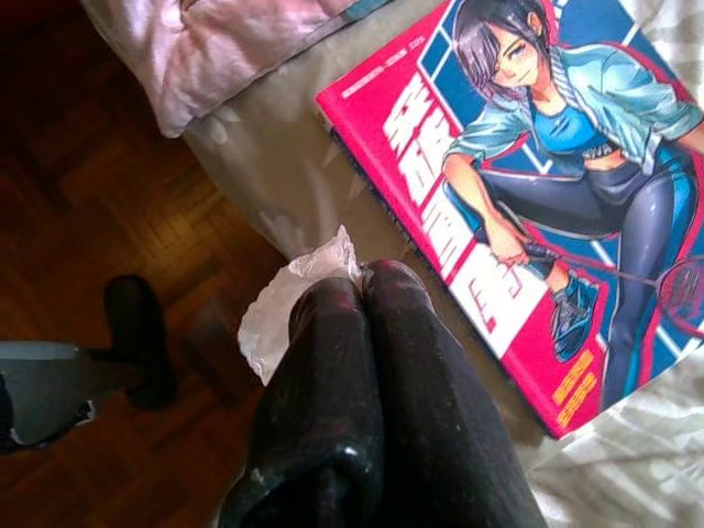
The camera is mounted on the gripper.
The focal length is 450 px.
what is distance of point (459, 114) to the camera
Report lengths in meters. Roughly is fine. Approximately 0.21 meters.
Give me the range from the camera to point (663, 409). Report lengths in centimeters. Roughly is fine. About 23 centimeters from the camera.
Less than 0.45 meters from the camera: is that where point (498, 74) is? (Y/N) Y
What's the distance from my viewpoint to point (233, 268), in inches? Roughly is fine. I'd say 26 inches.
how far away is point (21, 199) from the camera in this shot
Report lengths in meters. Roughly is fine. Point (21, 199) sits about 0.67 meters away.
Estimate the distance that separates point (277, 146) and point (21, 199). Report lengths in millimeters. approx 637 millimeters
